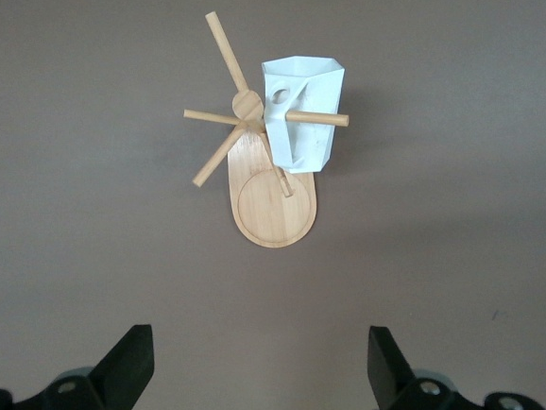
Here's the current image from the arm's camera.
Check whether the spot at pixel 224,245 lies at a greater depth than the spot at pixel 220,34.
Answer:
yes
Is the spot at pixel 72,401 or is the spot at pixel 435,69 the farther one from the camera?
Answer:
the spot at pixel 435,69
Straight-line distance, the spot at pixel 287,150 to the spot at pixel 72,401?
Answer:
approx. 28.2 centimetres
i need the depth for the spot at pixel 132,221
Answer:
approx. 61.2 centimetres
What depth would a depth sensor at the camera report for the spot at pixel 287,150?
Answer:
approx. 35.3 centimetres
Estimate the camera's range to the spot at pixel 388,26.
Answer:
approx. 56.3 centimetres
